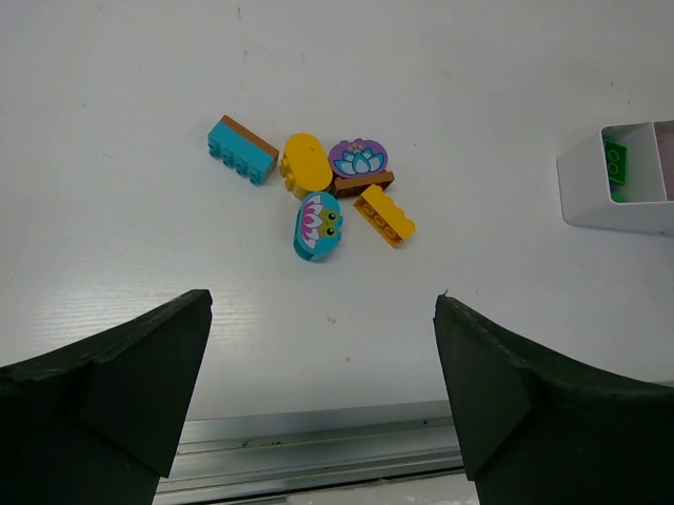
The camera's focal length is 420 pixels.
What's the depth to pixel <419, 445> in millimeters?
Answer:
~400 mm
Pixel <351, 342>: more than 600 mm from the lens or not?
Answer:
no
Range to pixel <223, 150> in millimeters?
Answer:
~393 mm
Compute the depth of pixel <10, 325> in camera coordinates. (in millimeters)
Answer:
~340 mm
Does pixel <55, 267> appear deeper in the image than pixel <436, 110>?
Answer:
no
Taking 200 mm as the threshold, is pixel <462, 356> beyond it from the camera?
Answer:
no
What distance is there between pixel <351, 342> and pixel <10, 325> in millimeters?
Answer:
~294 mm
